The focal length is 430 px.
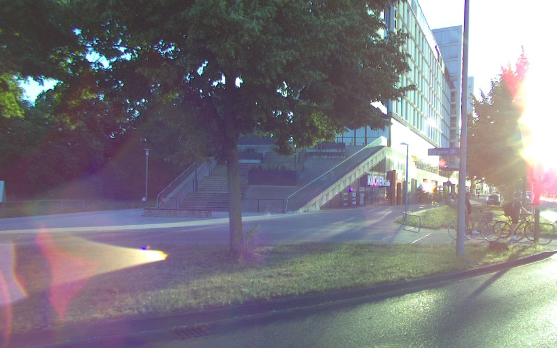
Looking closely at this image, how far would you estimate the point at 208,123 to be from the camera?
10.8m

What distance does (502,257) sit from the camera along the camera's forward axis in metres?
10.4

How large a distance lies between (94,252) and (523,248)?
11.9 m

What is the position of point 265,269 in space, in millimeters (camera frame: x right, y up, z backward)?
(-253, -1841, -8621)

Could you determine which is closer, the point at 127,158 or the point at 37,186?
the point at 37,186

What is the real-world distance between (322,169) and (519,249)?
27.2 meters

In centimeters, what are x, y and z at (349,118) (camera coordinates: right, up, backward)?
(190, 140, -1153)

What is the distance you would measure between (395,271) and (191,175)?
31.8 m

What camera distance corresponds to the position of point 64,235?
47.7ft

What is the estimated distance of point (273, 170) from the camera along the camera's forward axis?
35.5 metres

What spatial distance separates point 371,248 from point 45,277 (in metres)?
8.23

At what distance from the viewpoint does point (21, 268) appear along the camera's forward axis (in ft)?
29.8

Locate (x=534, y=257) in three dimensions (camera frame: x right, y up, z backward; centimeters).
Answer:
(680, -214, -1123)

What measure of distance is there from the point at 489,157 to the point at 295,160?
17272mm

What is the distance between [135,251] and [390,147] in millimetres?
40879

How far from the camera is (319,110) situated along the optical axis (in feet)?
44.7

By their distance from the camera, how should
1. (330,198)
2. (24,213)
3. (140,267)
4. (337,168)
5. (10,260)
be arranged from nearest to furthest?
1. (140,267)
2. (10,260)
3. (24,213)
4. (330,198)
5. (337,168)

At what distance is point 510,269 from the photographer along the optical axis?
9424 mm

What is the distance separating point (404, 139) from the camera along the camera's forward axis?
2604 centimetres

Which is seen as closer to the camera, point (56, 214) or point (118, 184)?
point (56, 214)

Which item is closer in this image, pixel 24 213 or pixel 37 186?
pixel 24 213

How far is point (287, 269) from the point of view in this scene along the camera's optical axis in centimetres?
864

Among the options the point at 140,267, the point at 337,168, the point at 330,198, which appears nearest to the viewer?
the point at 140,267
